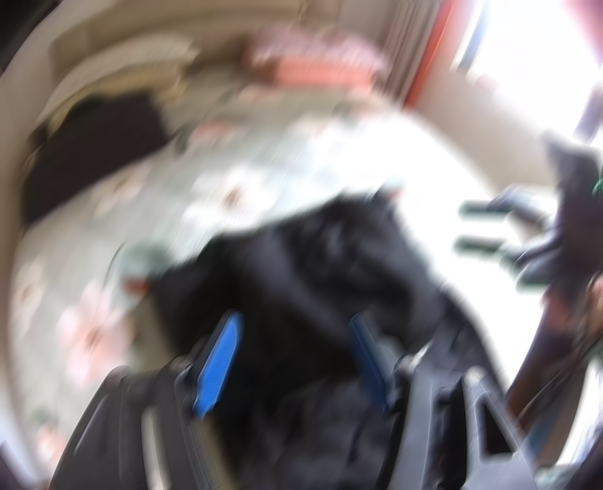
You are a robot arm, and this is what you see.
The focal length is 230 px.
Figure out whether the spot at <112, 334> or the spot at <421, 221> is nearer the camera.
spot at <112, 334>

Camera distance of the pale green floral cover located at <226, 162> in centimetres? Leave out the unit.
53.2

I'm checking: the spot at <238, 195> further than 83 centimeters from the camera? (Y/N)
N

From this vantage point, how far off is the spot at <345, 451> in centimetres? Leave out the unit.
23.6

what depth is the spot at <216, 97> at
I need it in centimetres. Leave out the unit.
75.7

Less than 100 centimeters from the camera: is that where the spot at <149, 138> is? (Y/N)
Y

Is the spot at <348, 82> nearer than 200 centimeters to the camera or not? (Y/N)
Y

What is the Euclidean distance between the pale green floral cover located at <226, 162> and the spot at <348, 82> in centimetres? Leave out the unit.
89.8

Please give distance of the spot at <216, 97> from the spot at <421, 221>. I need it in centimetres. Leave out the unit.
89.5

